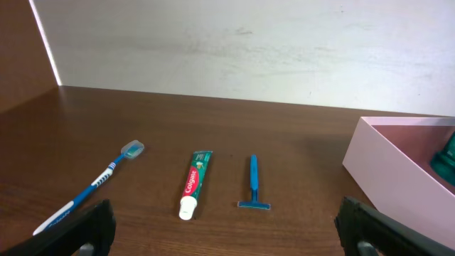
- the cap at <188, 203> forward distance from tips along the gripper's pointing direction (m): 0.15
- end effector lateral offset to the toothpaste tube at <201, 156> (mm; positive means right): -44
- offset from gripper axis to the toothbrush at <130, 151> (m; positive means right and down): -0.16, 0.13
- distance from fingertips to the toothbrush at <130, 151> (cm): 33
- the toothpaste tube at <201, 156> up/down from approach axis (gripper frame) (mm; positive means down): 135
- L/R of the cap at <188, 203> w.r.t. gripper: left
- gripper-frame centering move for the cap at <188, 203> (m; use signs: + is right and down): -0.05, 0.14
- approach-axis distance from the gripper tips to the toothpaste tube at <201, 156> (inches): 10
